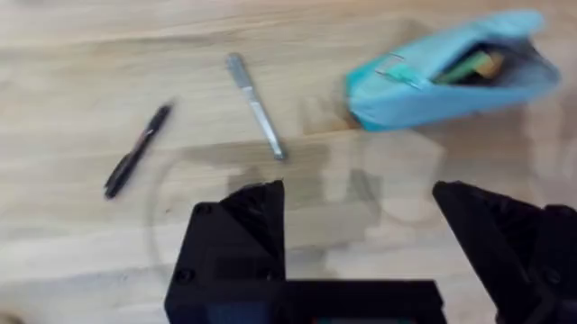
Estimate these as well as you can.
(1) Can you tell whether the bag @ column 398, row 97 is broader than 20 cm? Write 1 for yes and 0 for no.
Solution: 0
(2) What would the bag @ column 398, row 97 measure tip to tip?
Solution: ~23.2 cm
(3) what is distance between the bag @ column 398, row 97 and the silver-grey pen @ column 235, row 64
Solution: ~19.4 cm
